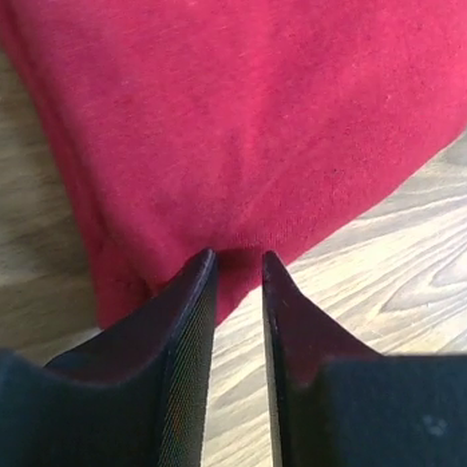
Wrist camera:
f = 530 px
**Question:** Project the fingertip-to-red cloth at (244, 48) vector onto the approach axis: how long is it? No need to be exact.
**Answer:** Roughly 4 cm.

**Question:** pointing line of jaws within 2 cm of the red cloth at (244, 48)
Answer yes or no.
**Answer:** No.

